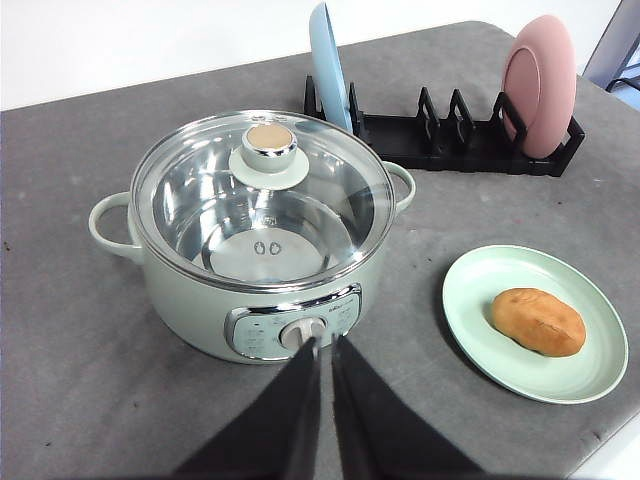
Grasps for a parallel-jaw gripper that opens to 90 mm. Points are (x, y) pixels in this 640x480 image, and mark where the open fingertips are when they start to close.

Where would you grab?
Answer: [[493, 335], [528, 286]]

